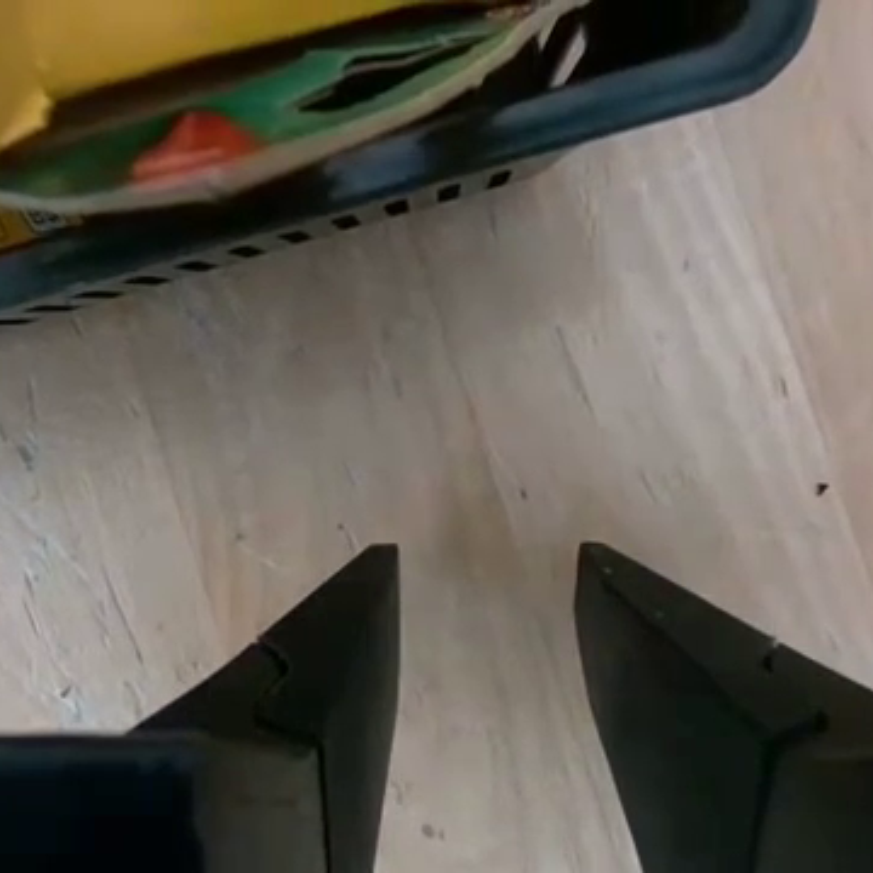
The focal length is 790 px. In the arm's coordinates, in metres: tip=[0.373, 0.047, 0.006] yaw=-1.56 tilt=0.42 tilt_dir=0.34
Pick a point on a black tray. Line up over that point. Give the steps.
Black tray: at (682, 56)
Going straight down, the gripper lands at: (487, 568)
Error right in the picture ≈ 0.019 m
Error up in the picture ≈ 0.049 m
Picture right, in the arm's axes = (cos(yaw), sin(yaw)) = (cos(-1.56), sin(-1.56)) = (0.011, -1.000)
Picture up, in the arm's axes = (-sin(yaw), cos(yaw)) = (1.000, 0.011)
Move = error right × picture right + error up × picture up = 0.019 × (0.011, -1.000) + 0.049 × (1.000, 0.011) = (0.049, -0.018) m
Target = tip + move = (0.373, 0.047) + (0.049, -0.018) = (0.422, 0.029) m
Distance to move = √(0.049² + (-0.018)²) = 0.052 m
Lined up before moving (within 0.02 m)? 0.052 ≥ 0.02, so no
